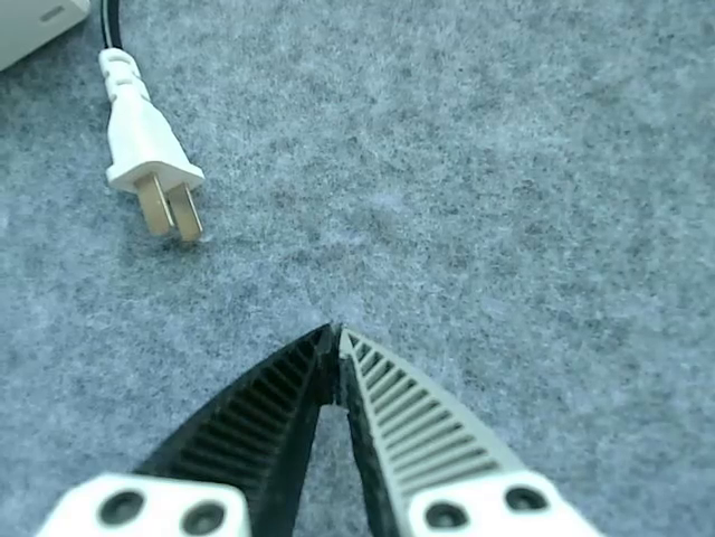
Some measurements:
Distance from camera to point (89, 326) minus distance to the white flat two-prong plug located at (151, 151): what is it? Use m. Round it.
Approximately 0.02 metres.
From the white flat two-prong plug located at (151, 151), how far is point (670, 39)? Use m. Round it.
Approximately 0.14 metres.
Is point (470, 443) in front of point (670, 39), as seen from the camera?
Yes.
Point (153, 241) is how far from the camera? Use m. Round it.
Approximately 0.14 metres.
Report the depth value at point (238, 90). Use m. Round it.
Approximately 0.14 metres.
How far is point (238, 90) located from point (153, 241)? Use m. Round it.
Approximately 0.05 metres.
